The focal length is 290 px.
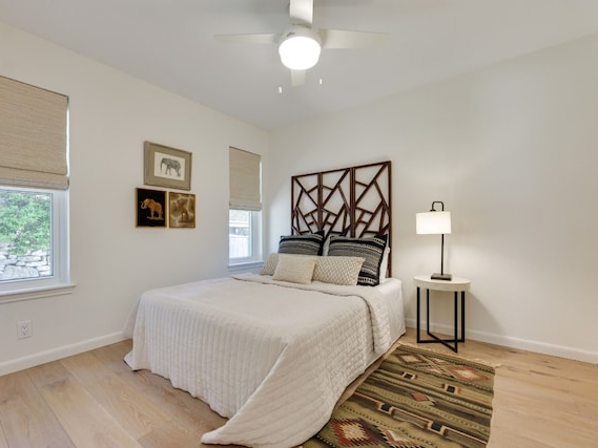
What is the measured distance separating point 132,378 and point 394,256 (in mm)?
2622

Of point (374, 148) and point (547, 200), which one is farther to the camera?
point (374, 148)

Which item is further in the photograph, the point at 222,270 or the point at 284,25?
the point at 222,270

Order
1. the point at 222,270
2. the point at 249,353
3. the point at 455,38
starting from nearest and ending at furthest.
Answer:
the point at 249,353, the point at 455,38, the point at 222,270

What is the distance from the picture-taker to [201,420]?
61.7 inches

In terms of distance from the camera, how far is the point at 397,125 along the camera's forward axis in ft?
10.6

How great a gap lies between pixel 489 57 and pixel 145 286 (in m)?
3.83

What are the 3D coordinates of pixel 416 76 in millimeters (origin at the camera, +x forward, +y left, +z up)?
(2862, -1139, 1439)

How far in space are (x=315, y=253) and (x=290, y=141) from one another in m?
1.71

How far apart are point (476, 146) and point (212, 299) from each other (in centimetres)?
270

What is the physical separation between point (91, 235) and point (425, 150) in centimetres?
328

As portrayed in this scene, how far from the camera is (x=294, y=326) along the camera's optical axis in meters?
1.54

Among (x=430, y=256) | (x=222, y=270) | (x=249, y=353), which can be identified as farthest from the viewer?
(x=222, y=270)

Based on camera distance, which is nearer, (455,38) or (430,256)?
(455,38)

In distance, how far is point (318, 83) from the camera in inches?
115

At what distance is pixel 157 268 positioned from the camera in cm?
296

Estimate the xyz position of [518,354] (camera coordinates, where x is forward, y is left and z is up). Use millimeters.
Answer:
(2471, -1816, -1081)

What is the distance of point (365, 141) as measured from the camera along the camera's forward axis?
11.3 ft

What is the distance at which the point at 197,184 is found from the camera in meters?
3.33

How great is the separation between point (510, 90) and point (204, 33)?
2.64m

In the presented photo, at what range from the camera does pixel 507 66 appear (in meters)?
2.64

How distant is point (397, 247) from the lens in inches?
126

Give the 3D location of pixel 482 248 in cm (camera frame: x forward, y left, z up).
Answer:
(274, -169, -22)
